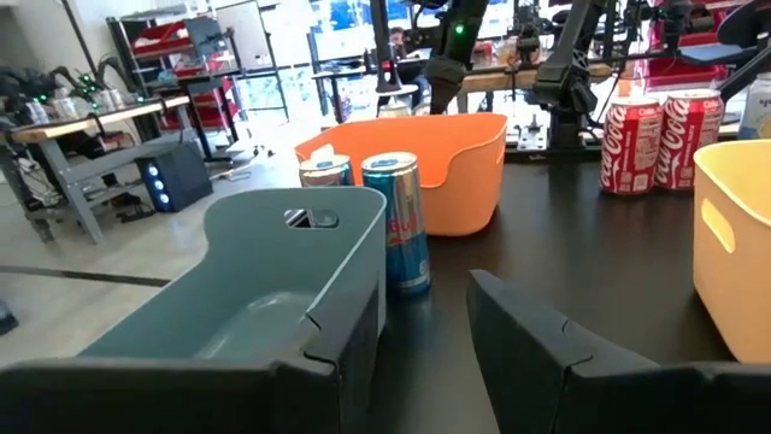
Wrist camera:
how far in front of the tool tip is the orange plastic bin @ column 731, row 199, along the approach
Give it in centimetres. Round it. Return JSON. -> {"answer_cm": 15}
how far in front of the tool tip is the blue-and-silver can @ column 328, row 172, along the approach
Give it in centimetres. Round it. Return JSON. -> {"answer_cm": 29}
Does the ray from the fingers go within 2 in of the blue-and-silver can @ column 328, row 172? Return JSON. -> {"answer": false}
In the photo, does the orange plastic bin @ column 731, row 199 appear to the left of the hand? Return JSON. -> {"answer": false}
